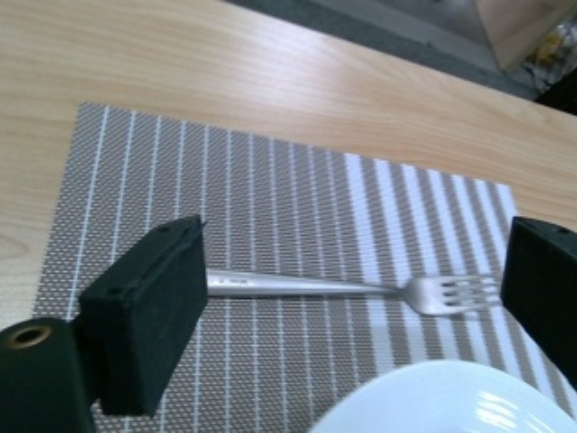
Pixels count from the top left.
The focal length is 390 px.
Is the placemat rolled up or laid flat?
Laid flat.

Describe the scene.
A striped grey and white placemat lies on a light wooden table, with a metal fork on it and part of a white plate at the bottom of the view. Black gripper fingers reach in from the left and right, one near each end of the fork.

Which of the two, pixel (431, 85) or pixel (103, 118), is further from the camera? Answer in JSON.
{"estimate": "pixel (431, 85)"}

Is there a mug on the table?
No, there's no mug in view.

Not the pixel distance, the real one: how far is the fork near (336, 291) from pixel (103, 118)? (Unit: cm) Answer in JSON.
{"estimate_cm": 15.1}

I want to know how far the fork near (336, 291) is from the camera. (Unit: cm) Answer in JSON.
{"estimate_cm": 20.7}

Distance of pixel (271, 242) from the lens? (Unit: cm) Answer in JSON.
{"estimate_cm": 21.0}

